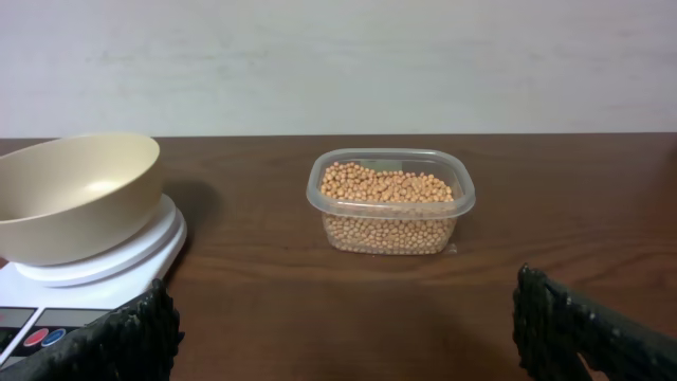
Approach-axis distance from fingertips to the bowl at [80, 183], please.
10.8 in.
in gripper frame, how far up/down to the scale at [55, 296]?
Down 5.1 in.
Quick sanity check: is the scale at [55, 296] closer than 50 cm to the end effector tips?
Yes.
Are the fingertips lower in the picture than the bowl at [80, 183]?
Yes.
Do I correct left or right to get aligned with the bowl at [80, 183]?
Left.
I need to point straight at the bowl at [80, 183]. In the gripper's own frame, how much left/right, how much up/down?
Left 11.3 in / down 3.2 in.
